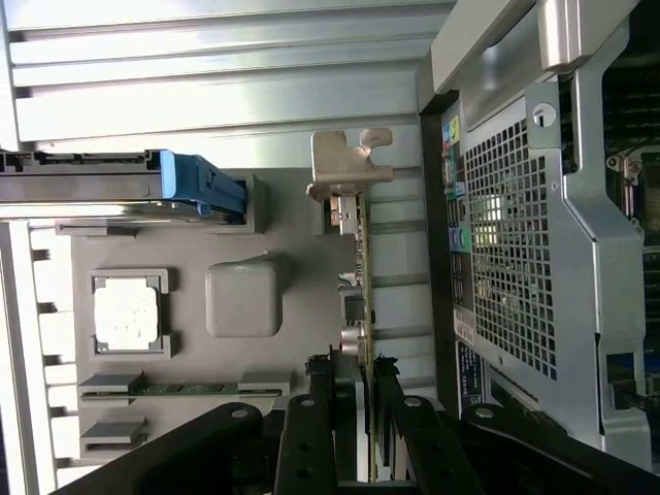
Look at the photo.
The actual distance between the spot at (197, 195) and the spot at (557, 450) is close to 13.4 centimetres.
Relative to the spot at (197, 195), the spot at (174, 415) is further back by 14.9 centimetres.
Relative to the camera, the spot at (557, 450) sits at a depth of 8.5 centimetres.
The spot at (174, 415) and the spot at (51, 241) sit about 15.9 centimetres from each other.
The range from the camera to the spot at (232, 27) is 29.5 centimetres.
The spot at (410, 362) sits 30.8 centimetres from the camera.
